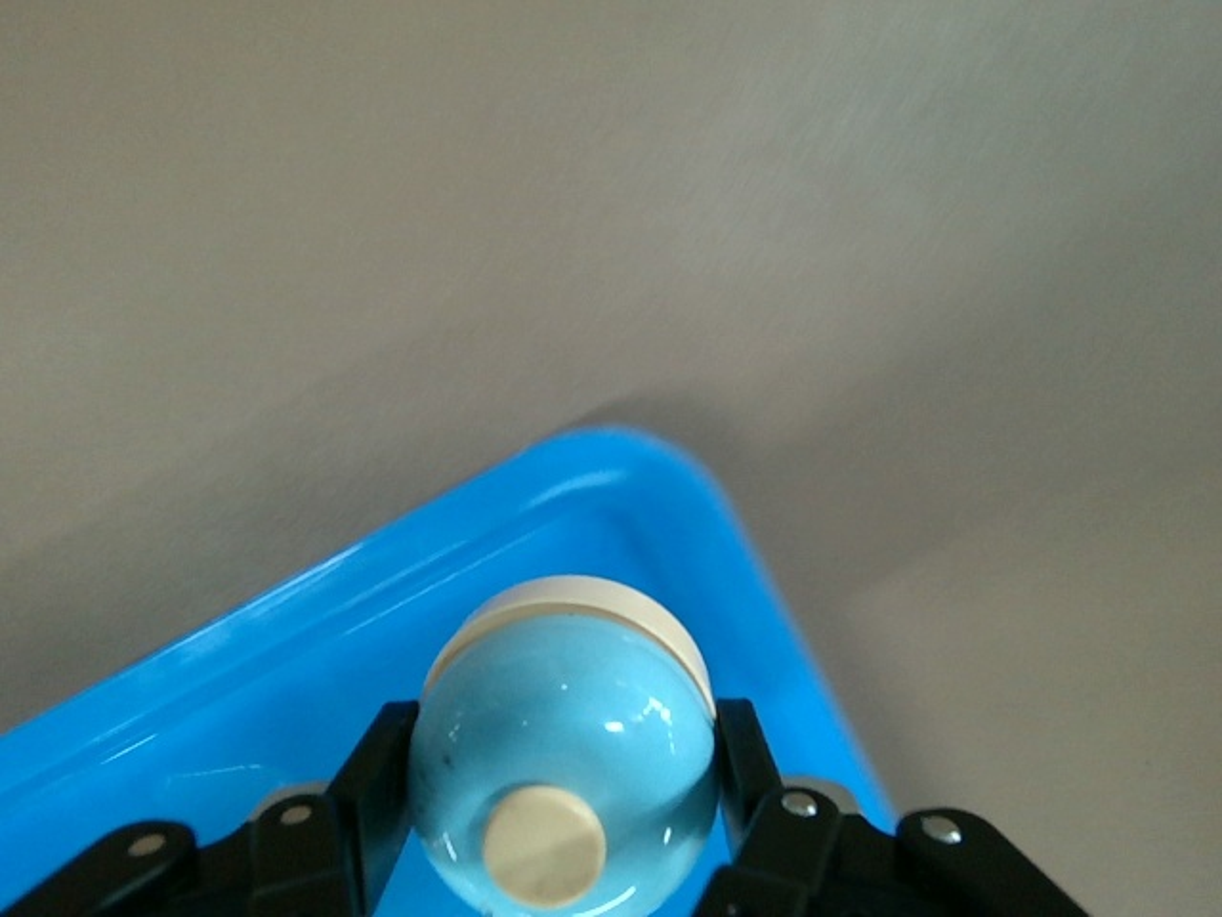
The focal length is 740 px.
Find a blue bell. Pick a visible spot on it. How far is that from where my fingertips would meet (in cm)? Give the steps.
Where the fingertips would meet: at (566, 730), depth ≈ 16.4 cm
Blue bell: at (564, 736), depth ≈ 12.0 cm
Ahead = object depth - fingertip depth = 12.0 - 16.4 = -4.4 cm
Right of the fingertips ≈ 0.2 cm
Down from the fingertips ≈ -1.5 cm
Total distance = sqrt(ahead^2 + right^2 + down^2) = sqrt((-4.4)^2 + 0.2^2 + (-1.5)^2) = 4.7 cm
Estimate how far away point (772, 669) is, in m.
0.194
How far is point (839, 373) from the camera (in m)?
0.215
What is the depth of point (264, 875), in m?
0.095
